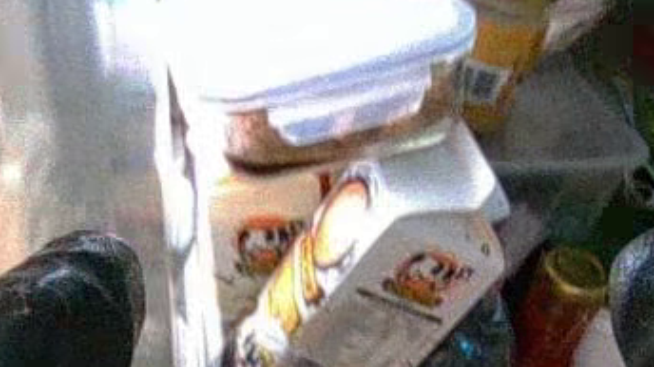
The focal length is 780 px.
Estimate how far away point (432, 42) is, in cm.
32.9
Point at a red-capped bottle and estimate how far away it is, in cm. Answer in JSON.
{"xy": [550, 314], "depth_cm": 42.0}
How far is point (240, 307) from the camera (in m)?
0.46
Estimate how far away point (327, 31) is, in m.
0.32
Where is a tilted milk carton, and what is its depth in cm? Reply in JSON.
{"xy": [360, 284], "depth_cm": 36.5}
